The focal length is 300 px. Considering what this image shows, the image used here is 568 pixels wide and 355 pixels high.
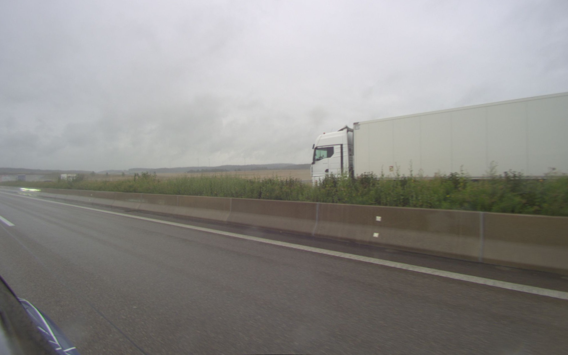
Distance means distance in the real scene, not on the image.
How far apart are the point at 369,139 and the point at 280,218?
8357 mm

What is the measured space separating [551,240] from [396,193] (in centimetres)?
272

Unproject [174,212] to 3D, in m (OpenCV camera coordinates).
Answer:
(-4.32, 1.43, 12.09)

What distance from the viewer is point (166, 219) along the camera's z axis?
482 inches

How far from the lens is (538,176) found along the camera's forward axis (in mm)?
10397

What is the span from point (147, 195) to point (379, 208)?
1187cm

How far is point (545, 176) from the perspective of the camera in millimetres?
10277

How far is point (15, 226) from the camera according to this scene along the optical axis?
10.3 metres

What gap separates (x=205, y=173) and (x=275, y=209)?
578cm

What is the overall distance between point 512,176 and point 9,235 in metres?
16.7

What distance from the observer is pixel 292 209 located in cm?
806

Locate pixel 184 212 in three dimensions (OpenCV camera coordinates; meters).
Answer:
(-3.74, 1.38, 11.66)

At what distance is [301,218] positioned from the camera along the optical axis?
7791mm

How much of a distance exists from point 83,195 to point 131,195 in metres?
8.41

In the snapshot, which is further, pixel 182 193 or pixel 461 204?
pixel 182 193

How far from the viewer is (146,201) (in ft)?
46.2

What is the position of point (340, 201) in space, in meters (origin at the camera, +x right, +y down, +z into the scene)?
(1.56, 0.62, 7.54)

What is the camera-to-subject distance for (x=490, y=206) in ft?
17.9

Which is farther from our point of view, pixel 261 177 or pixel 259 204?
pixel 261 177

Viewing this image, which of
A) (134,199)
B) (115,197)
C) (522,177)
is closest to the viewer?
(522,177)

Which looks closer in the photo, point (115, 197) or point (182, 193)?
point (182, 193)

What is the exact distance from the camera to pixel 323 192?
25.9 ft

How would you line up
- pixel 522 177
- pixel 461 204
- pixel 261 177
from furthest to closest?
1. pixel 522 177
2. pixel 261 177
3. pixel 461 204
